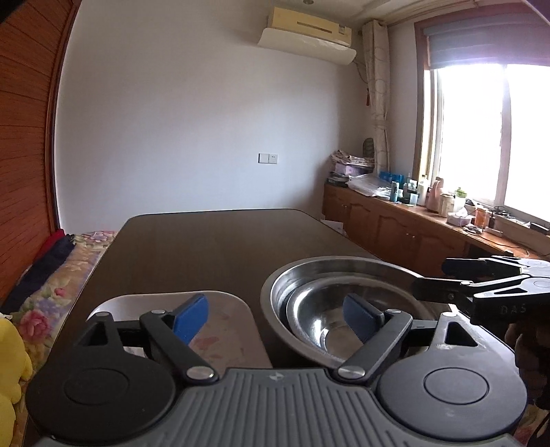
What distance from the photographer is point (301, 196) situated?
2190 millimetres

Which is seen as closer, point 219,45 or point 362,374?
point 362,374

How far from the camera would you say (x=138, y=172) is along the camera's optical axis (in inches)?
66.32

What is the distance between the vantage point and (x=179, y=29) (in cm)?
138.8

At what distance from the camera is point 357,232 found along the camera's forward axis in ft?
6.024

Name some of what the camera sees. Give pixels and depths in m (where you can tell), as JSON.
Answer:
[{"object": "larger steel bowl", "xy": [309, 271]}, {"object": "white dish", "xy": [226, 330]}, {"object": "dark wooden desk", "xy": [213, 240], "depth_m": 0.434}]

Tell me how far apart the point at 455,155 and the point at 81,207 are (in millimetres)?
2833

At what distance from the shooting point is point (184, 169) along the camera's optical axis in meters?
1.805

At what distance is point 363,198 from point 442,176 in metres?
0.655

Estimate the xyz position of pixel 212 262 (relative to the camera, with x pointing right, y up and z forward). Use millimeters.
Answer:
(-90, -32, 358)

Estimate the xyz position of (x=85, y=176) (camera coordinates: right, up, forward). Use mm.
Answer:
(-1462, 483, 1524)

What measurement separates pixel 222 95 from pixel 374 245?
156.2cm

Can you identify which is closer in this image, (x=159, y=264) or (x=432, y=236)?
(x=159, y=264)

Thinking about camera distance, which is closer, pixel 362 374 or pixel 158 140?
pixel 362 374

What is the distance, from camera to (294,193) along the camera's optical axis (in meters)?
2.159

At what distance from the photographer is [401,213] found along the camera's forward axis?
1.423 m

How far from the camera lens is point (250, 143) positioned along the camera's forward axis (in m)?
1.908

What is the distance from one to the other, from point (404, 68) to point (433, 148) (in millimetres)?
698
